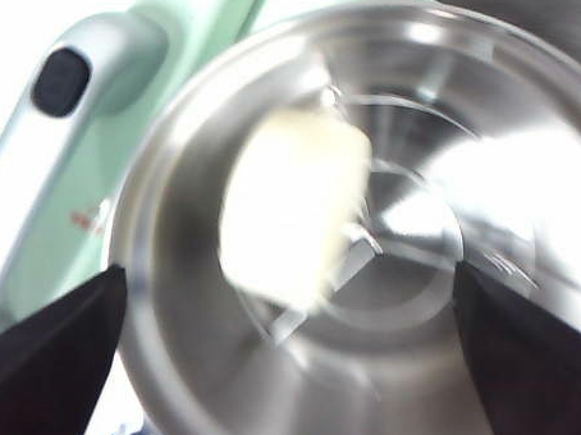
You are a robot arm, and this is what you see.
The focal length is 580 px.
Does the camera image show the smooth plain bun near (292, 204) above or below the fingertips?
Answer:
above
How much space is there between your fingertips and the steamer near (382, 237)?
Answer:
8.6 cm
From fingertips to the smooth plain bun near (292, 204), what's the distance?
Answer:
5.4 cm
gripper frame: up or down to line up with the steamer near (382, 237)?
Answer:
down
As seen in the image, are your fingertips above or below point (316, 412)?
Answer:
above
